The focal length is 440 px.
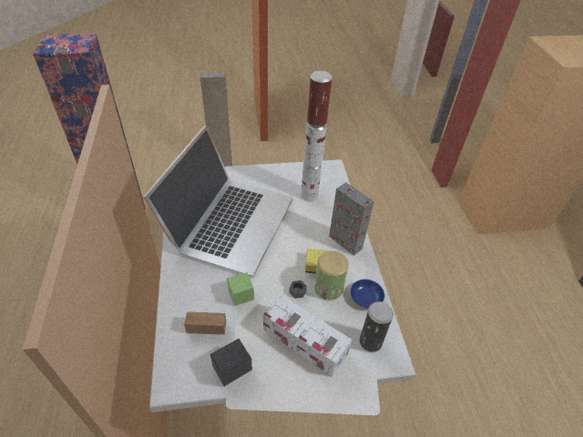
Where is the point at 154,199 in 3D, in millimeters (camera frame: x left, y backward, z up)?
(334, -1080, 46)

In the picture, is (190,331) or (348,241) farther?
(348,241)

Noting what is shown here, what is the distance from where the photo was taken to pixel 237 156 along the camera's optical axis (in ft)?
9.028

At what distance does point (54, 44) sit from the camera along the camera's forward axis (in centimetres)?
164.4

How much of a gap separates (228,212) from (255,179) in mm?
176

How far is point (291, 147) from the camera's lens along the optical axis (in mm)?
2831

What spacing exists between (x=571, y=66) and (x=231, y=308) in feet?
5.156

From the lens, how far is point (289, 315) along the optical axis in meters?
0.994

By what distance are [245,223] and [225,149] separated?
127.1cm

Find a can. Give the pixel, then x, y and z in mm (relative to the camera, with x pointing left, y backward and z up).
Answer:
[311, 182], at (-57, -1287, 105)

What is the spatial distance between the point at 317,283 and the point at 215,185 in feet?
1.476

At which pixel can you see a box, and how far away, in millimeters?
(350,218), 1133 millimeters

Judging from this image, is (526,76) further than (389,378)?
Yes

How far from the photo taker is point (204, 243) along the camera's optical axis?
3.933ft

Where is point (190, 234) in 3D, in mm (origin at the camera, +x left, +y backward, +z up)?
(276, -1215, -44)

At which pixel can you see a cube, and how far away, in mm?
[240, 289], 1055 mm

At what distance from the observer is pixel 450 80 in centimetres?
260.3

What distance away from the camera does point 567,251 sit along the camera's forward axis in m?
2.310

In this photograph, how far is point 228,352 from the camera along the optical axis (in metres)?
0.934

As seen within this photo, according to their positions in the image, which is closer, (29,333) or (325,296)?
(29,333)
